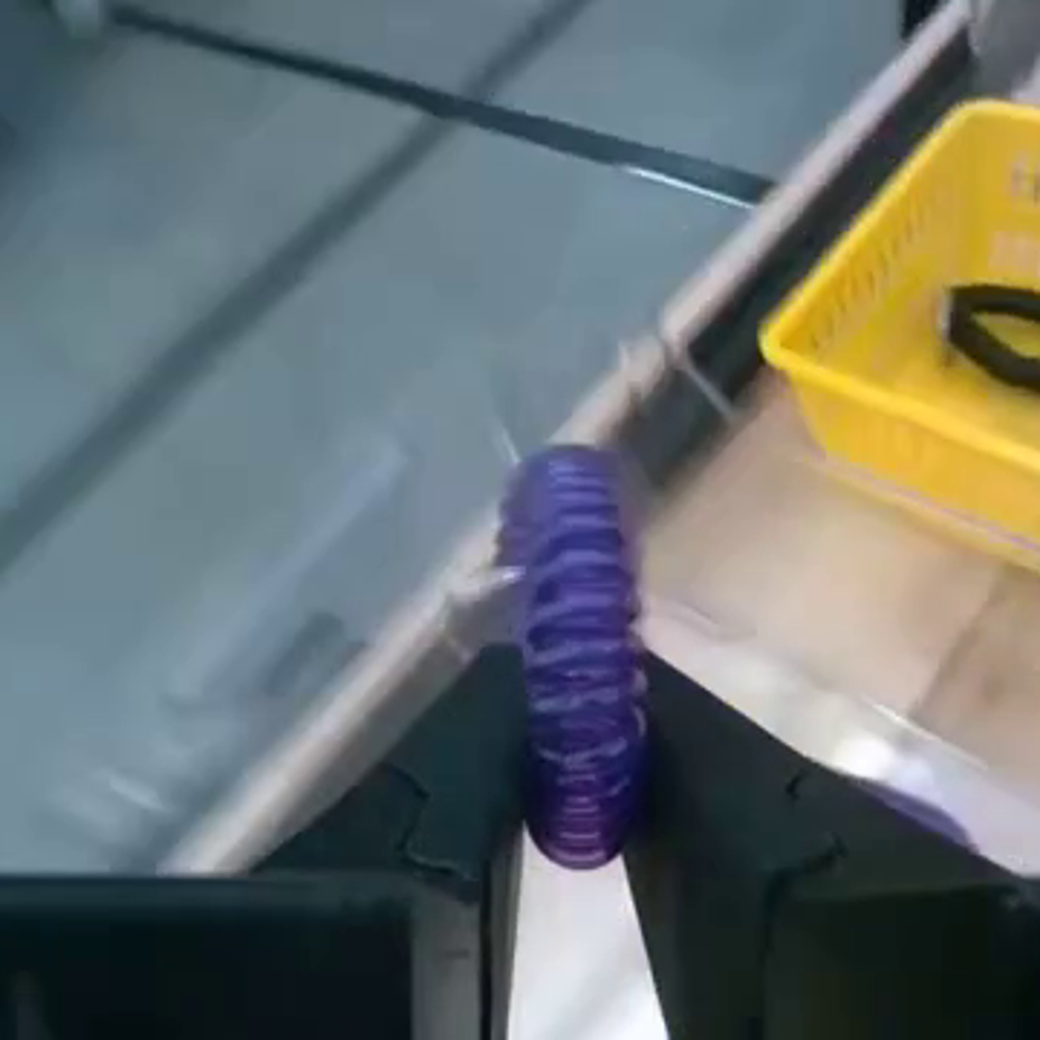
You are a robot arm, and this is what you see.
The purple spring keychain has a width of 0.4 in.
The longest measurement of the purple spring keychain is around 1.6 in.
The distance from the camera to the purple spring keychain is 3.5 in.
